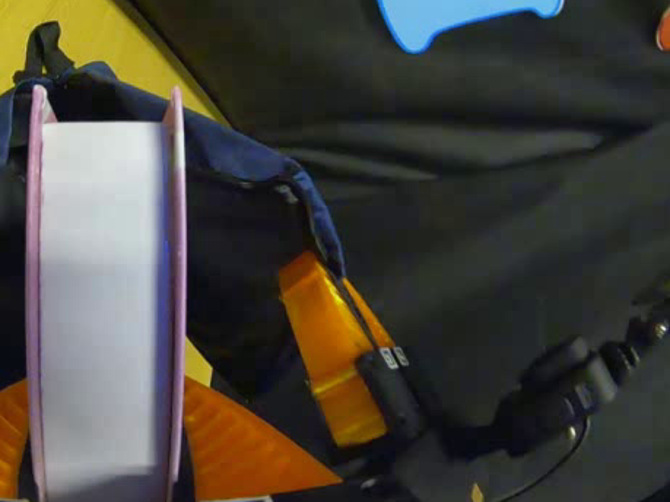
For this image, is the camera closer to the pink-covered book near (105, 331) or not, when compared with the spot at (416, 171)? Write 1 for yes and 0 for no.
1

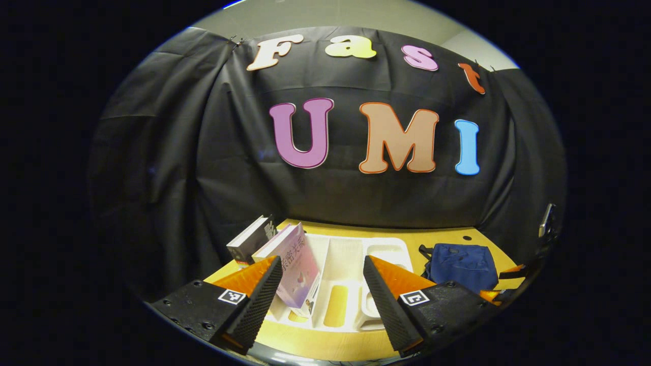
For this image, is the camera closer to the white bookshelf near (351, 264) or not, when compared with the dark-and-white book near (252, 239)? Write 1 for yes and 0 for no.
0

